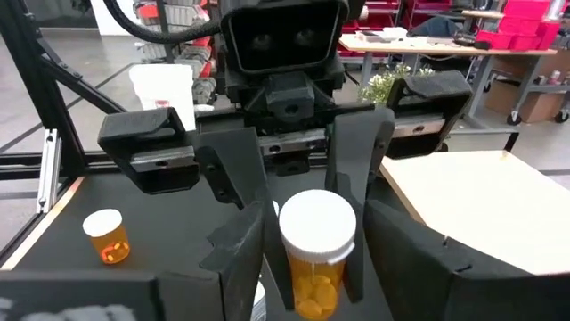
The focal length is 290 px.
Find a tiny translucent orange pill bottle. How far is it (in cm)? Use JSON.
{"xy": [103, 228], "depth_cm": 38.0}
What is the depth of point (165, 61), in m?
2.338
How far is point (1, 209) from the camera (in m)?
0.504
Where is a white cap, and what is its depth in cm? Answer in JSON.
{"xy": [317, 218], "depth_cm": 10.0}
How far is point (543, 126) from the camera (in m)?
2.777
